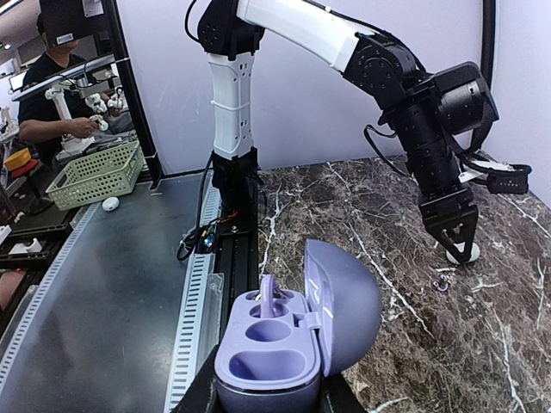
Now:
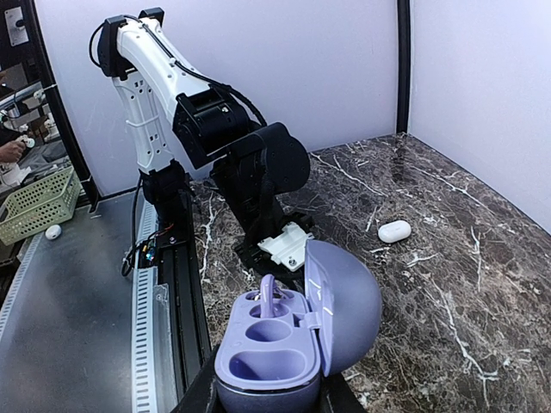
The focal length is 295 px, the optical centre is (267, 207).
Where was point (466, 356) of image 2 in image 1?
[514, 396]
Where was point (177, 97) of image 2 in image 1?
moved
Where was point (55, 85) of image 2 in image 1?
[128, 59]
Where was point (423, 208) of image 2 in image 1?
[492, 232]
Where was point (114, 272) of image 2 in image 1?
[168, 253]
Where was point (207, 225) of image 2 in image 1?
[271, 218]
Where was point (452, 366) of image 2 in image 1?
[499, 404]
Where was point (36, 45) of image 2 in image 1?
[111, 17]
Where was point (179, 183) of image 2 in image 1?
[250, 171]
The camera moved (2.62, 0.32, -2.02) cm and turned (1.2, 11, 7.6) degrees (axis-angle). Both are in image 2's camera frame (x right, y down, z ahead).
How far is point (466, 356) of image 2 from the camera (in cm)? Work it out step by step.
Match in image 1: (514, 396)
Lens distortion: too large to triangulate
Depth: about 30.5 cm
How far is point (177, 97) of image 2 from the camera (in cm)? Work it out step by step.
Match in image 1: it moved, so can't triangulate
Depth: about 31.0 cm
